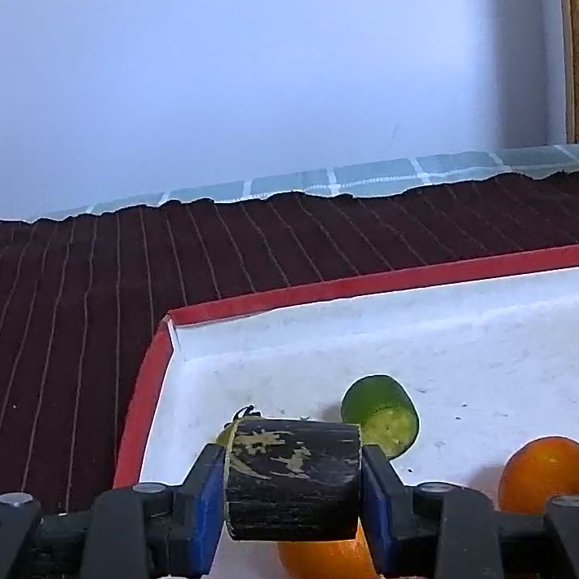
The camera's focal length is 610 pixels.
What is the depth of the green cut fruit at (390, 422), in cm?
27.6
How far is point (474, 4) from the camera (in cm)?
75.9
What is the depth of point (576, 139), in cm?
72.4
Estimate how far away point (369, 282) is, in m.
0.349
